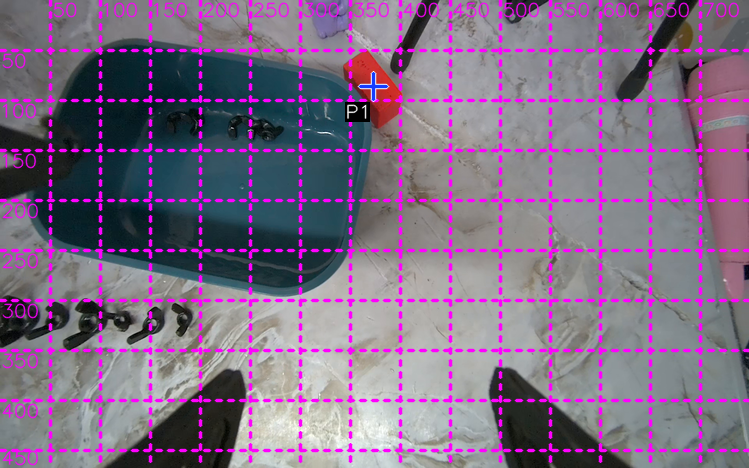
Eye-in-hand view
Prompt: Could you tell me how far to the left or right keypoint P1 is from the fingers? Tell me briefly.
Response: That's 2 mm to the right.

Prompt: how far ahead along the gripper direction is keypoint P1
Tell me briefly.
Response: 212 mm more.

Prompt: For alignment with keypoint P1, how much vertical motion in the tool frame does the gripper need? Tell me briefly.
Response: 92 mm up in the wrist view.

